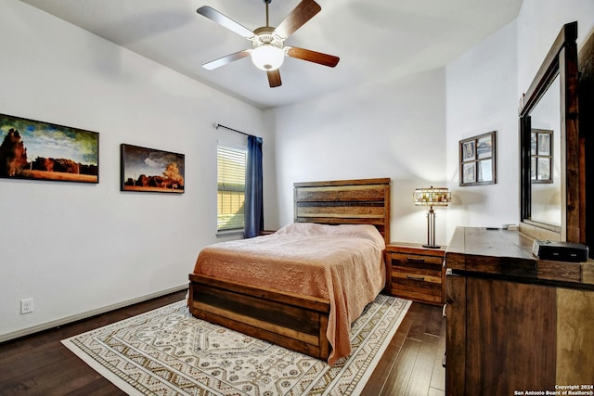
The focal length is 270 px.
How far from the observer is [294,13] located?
6.46ft

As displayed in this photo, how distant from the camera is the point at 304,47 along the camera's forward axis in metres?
3.08

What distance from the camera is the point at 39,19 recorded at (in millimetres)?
2494

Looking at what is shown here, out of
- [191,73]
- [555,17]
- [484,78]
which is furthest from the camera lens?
[191,73]

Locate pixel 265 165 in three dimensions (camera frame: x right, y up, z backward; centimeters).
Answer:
(-60, 63, -518)

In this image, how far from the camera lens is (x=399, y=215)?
3.83 metres

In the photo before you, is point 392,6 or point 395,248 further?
point 395,248

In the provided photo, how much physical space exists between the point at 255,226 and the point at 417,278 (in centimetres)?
265

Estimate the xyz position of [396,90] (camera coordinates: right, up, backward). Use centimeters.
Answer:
(146, 157, -391)

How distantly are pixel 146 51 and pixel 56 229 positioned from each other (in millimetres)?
2202

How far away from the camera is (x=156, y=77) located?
3.44 meters

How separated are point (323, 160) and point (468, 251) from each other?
358 cm

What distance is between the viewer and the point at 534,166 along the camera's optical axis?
1.70m

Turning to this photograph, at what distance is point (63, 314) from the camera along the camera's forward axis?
2.62 metres

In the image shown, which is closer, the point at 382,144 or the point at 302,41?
the point at 302,41

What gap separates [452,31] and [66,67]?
13.1ft

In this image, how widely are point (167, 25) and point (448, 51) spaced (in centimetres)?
317

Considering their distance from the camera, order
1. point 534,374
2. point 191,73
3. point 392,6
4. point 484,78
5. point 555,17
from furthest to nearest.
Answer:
point 191,73, point 484,78, point 392,6, point 555,17, point 534,374

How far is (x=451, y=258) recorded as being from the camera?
1.03 m

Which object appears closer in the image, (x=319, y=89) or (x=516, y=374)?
(x=516, y=374)

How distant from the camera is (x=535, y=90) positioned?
5.08 ft

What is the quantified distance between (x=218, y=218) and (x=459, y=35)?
393cm

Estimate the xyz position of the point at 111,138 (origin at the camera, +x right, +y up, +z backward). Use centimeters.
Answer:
(-208, 67, -301)
